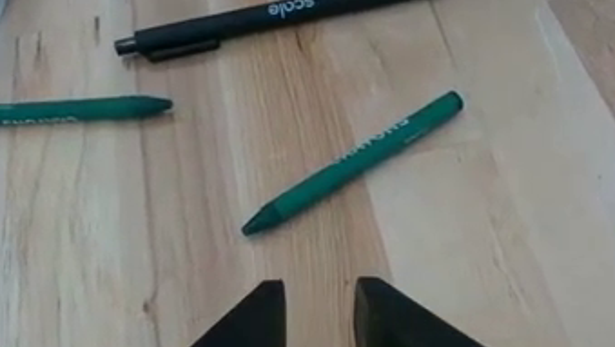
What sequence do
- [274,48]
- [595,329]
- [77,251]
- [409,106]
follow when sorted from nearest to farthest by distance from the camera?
[595,329] → [77,251] → [409,106] → [274,48]

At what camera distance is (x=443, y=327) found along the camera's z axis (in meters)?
0.082

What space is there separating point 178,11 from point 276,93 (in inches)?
2.57

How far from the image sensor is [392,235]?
7.55 inches

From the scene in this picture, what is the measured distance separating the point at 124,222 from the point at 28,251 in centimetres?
3.5

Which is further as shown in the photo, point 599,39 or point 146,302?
point 599,39

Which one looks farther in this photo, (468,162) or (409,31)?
(409,31)

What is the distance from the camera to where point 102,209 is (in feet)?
0.673

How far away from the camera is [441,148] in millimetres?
208

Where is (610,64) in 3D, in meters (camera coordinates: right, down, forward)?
(0.109, -0.039, 0.221)

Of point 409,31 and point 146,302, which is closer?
point 146,302

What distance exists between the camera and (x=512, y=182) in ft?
0.651

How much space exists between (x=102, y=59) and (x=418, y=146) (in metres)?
0.135

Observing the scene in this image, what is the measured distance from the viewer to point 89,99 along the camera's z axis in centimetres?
22.7

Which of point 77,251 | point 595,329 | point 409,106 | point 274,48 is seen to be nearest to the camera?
point 595,329

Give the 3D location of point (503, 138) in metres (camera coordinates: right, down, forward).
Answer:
(0.067, -0.012, 0.208)

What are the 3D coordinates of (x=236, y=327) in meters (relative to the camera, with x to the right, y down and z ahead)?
(-0.010, 0.022, 0.081)

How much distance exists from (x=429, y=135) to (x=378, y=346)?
0.438 ft

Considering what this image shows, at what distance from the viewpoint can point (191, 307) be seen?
18.4cm

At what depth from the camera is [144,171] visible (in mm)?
212

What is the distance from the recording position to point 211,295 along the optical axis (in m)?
0.185

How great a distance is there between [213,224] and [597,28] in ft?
0.529

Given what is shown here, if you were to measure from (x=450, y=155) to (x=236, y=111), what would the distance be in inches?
3.14
